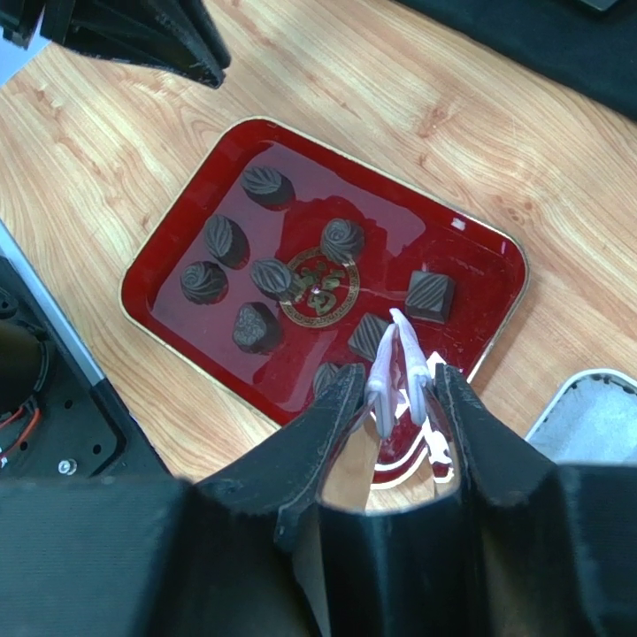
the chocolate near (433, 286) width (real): 2.6 centimetres
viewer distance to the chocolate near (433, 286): 34.6 centimetres
